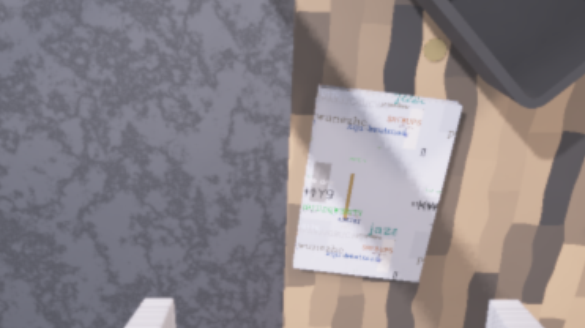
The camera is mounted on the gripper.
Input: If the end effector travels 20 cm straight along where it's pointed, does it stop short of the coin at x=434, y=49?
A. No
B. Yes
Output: B
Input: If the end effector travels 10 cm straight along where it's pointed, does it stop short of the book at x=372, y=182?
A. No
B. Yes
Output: B
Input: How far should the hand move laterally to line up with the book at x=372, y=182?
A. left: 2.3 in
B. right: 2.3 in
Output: B
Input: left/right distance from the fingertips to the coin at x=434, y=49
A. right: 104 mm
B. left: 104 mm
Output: A
